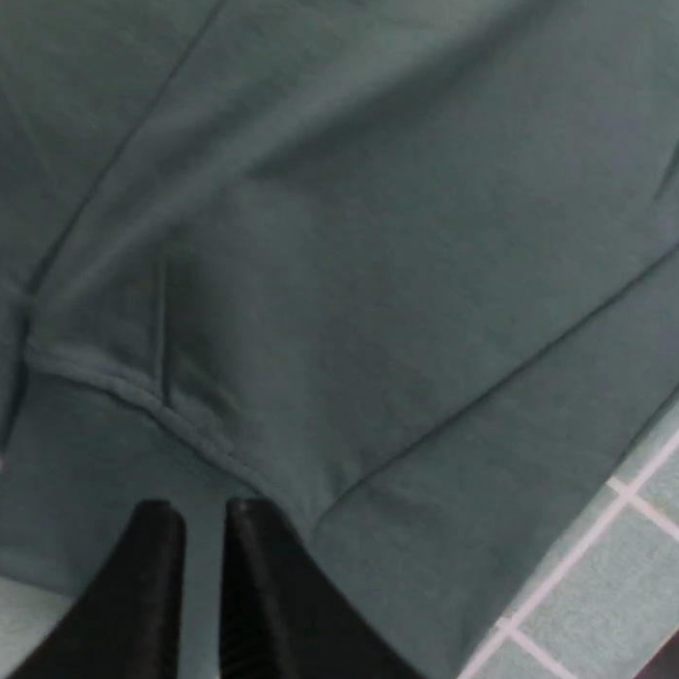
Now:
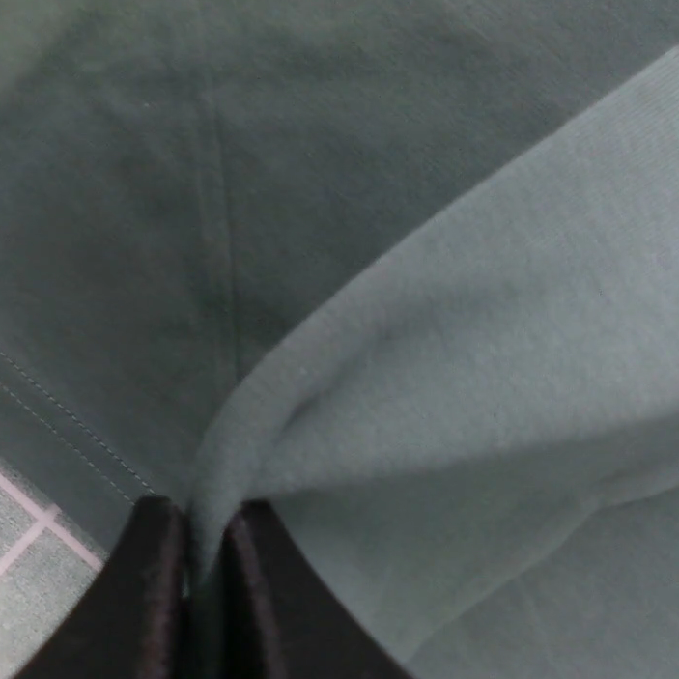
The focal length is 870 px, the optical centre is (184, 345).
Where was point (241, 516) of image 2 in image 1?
on the gripper
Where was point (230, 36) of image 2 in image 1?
out of view
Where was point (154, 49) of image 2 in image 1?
out of view
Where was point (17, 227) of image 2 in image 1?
out of view
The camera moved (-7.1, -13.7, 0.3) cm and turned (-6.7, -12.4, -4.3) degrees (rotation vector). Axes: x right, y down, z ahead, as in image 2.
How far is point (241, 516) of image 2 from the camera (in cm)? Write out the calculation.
In image 1: it moves with the camera, so can't triangulate
Estimated depth ≈ 10.8 cm
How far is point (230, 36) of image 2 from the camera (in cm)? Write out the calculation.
In image 1: out of view, so can't triangulate
Estimated depth ≈ 18.3 cm
